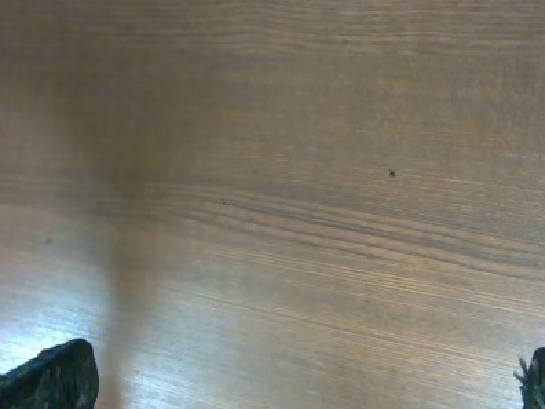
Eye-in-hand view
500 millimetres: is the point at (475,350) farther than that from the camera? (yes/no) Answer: No.
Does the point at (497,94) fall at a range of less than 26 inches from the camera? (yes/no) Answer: Yes.
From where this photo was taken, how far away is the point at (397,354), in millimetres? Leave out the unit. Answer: 370
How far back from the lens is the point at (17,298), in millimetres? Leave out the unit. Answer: 530
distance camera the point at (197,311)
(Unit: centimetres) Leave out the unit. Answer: 44
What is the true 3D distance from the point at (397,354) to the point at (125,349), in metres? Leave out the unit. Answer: 0.28
